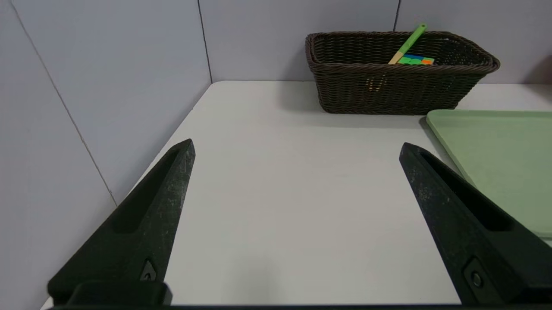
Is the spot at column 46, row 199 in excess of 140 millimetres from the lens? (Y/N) Y.
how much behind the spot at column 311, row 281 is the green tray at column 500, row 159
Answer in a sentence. It's 126 millimetres farther away.
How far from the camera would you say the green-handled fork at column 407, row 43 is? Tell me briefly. Looks like 539 millimetres.
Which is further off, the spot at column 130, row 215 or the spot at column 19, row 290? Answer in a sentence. It would be the spot at column 19, row 290.
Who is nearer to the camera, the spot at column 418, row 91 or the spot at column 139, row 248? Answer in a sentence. It looks like the spot at column 139, row 248 is nearer.
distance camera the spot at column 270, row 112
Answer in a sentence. That's 523 millimetres.
